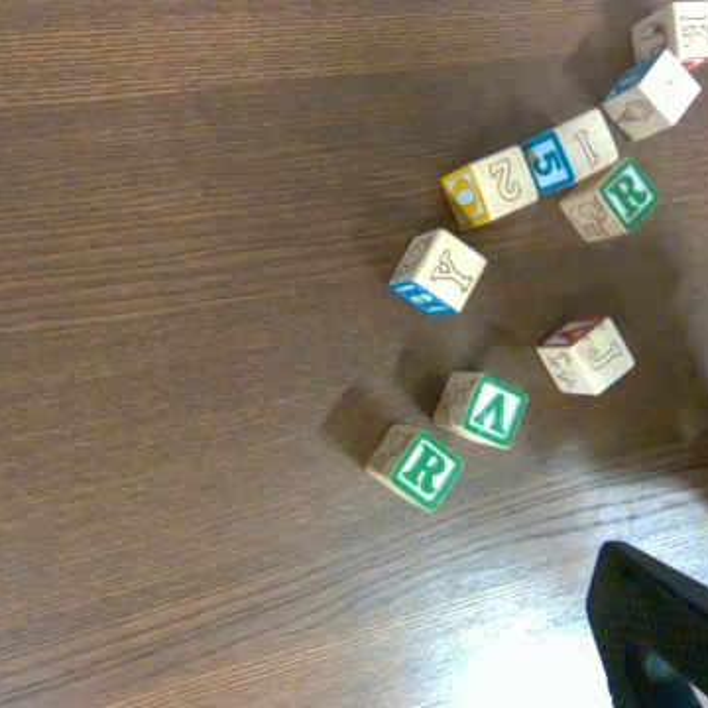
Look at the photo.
Relative to the camera, the red-marked cube sits at a depth of 13 in.
